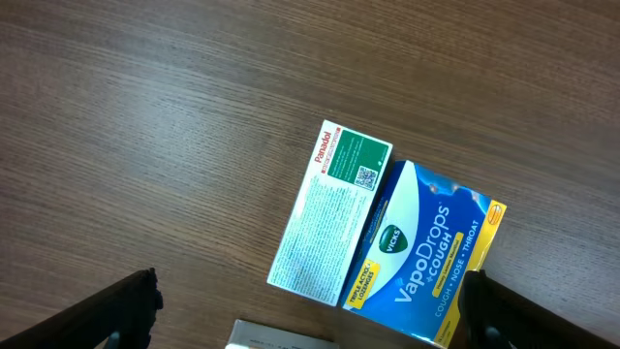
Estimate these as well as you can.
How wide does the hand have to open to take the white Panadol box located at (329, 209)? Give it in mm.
50mm
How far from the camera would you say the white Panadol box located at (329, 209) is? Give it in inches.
8.5in
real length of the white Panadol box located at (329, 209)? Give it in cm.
11.8cm
